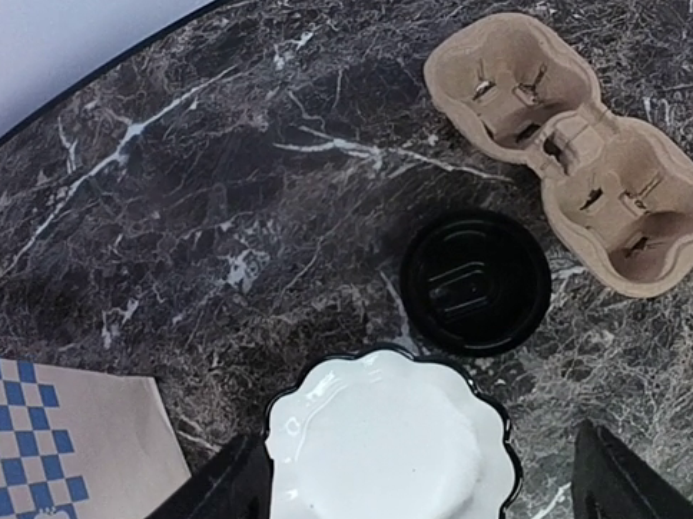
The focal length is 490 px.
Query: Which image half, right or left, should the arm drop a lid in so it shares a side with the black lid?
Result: right
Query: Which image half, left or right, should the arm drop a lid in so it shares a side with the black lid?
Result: right
